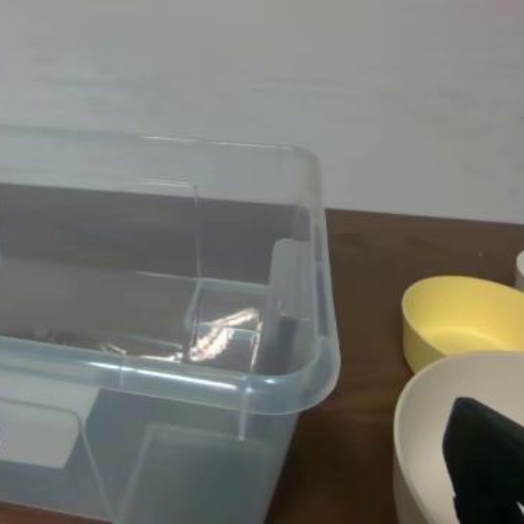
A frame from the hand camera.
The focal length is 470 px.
left or right to line up w/ the yellow bowl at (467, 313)?
The lateral correction needed for the yellow bowl is to the right.
Report the distance the yellow bowl lies ahead of the fingertips along the gripper's heading.
The forward offset of the yellow bowl from the gripper's fingertips along the approach axis is 26.7 cm.
